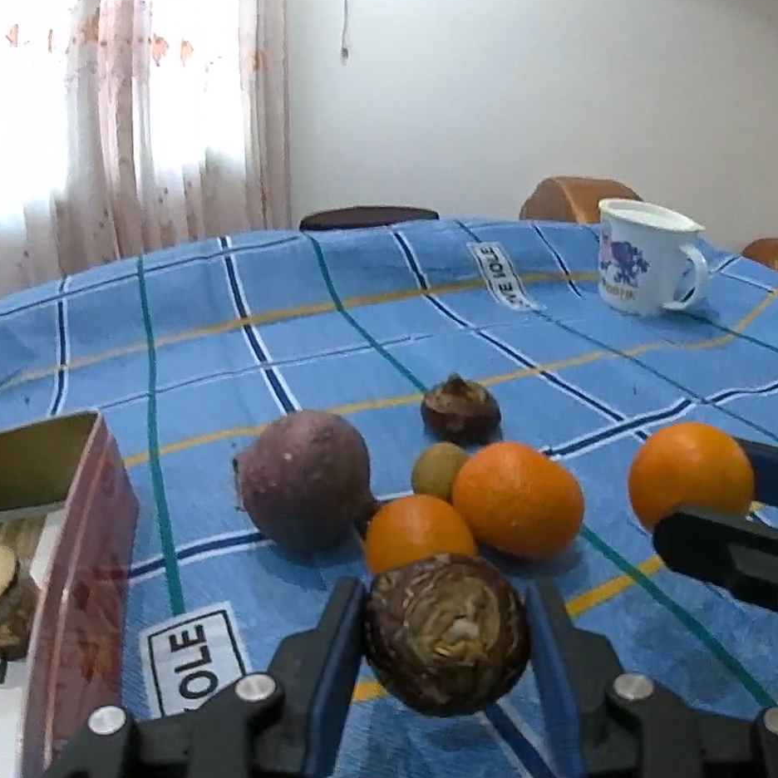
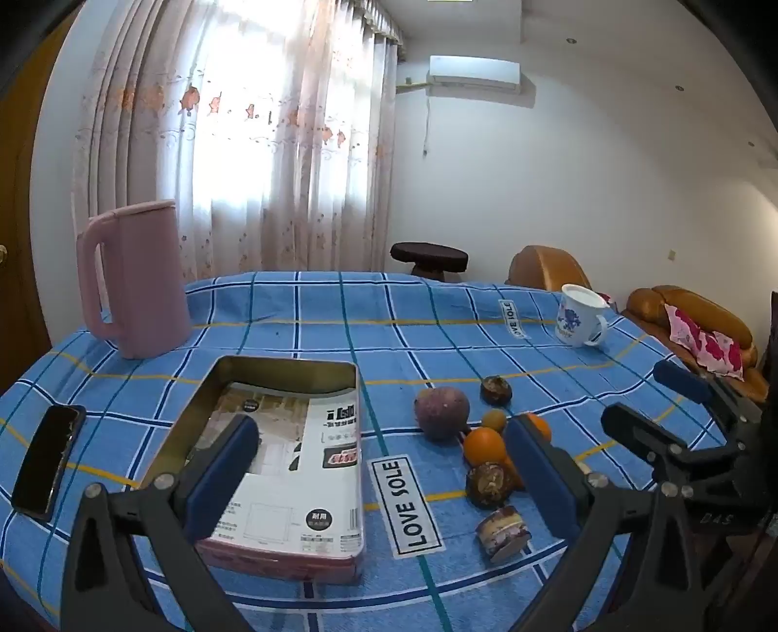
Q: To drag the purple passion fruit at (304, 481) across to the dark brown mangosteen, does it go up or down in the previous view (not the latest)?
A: down
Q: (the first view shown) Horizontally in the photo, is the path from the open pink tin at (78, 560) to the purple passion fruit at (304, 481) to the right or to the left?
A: right
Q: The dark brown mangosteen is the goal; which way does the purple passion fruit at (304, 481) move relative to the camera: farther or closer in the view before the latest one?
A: closer
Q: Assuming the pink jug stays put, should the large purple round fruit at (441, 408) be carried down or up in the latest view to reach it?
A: up
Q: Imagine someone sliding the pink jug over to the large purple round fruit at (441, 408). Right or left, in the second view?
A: right
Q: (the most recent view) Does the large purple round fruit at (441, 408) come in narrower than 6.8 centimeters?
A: yes
